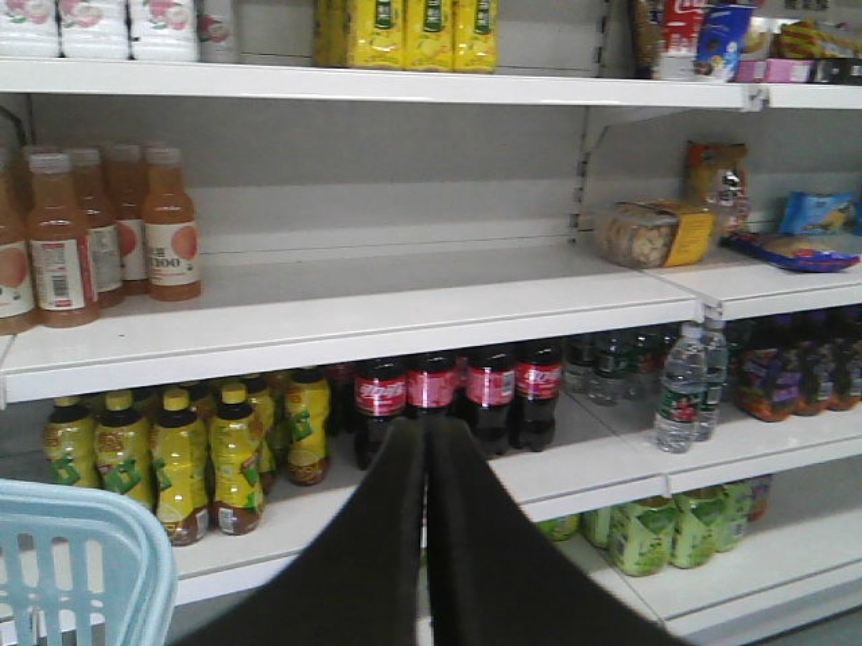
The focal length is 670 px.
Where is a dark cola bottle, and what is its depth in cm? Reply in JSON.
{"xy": [379, 384], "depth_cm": 98.6}
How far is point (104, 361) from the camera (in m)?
0.70
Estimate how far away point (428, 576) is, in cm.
11.2
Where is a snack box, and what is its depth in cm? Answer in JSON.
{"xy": [773, 70], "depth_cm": 97.8}
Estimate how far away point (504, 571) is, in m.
0.07
